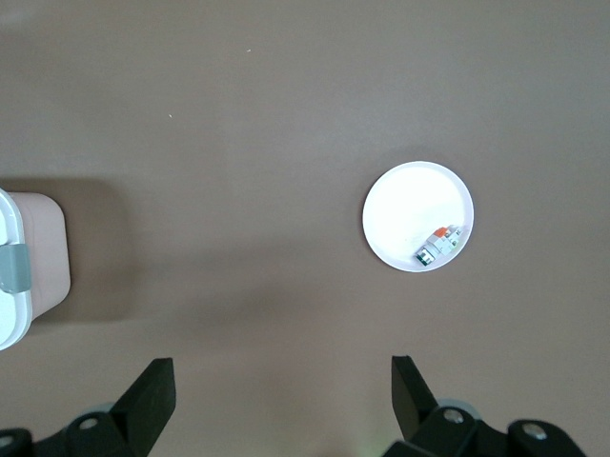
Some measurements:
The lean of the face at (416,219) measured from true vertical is 89 degrees.
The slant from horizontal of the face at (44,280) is 78 degrees.
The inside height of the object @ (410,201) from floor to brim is 0.010 m.
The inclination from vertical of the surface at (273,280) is 90 degrees.
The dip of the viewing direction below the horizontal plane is 83 degrees.
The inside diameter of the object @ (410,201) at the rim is 0.166 m.
